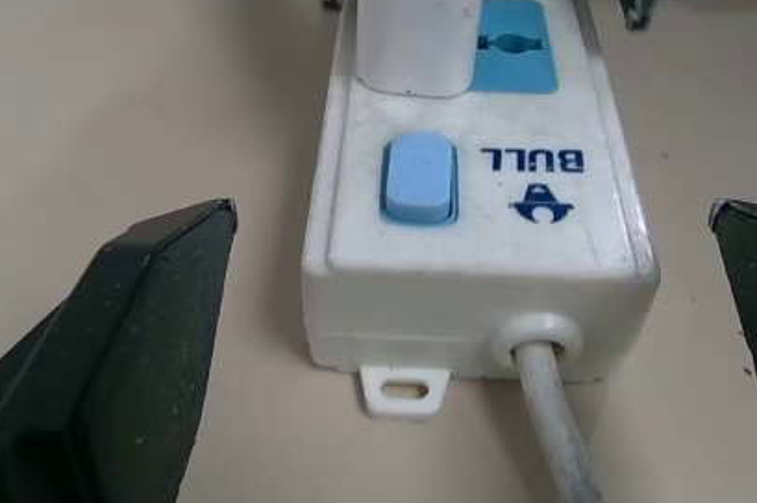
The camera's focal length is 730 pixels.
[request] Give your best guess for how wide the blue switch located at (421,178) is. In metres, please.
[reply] About 0.01 metres across.
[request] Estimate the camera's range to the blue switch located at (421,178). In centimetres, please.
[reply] Maybe 12 centimetres.
